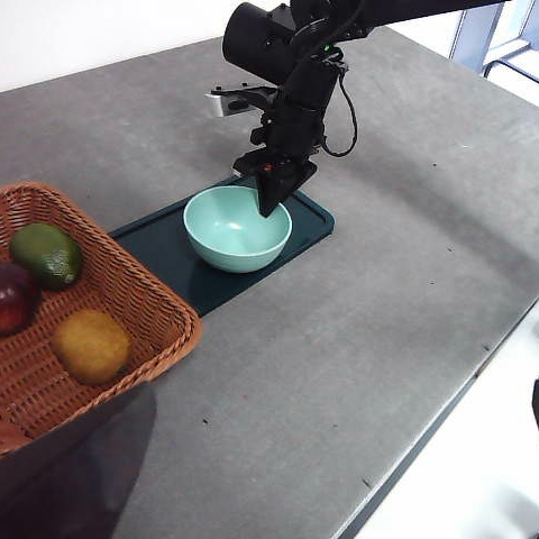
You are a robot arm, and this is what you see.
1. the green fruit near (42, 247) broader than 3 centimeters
Yes
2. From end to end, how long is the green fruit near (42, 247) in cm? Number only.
7.3
